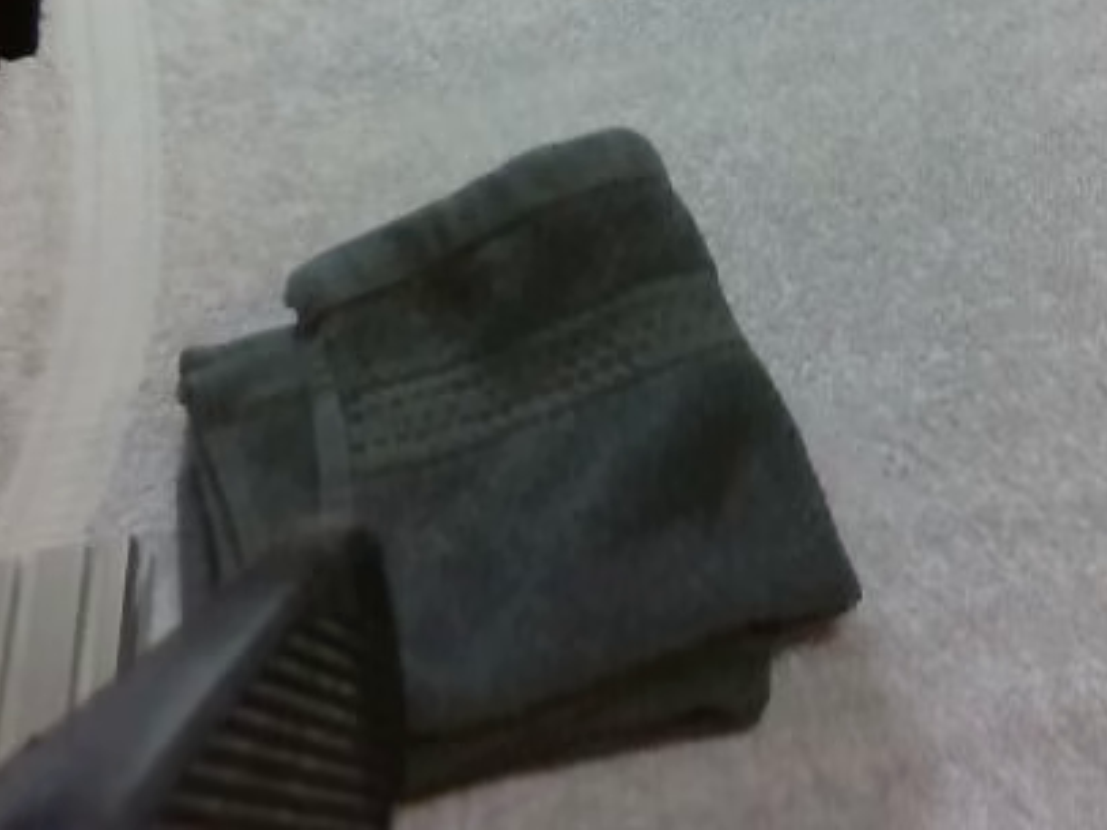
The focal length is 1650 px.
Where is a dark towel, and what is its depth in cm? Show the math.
Pixel: (515, 382)
Endpoints: (374, 232), (624, 740)
Span in the image = sqrt((624 - 374)^2 + (740 - 232)^2) = 566 px
Actual span ≈ 15.6 cm
Depth = focal length * actual span / span in the image = 1650 * 15.6 / 566 = 45.5 cm
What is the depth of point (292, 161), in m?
0.57
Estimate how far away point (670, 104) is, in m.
0.56
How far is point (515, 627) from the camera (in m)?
0.40
